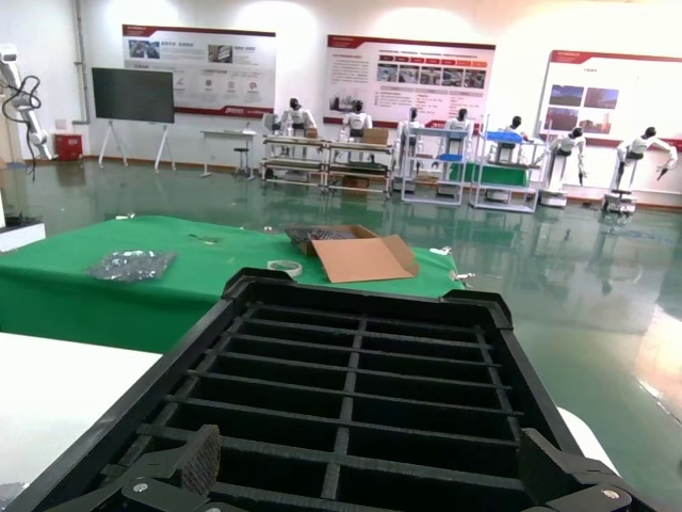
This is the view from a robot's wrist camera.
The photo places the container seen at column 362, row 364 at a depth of 0.43m.
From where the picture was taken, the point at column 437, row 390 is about 0.39m away.
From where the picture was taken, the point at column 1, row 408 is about 0.48m away.
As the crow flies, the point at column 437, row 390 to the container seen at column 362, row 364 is 0.08m.
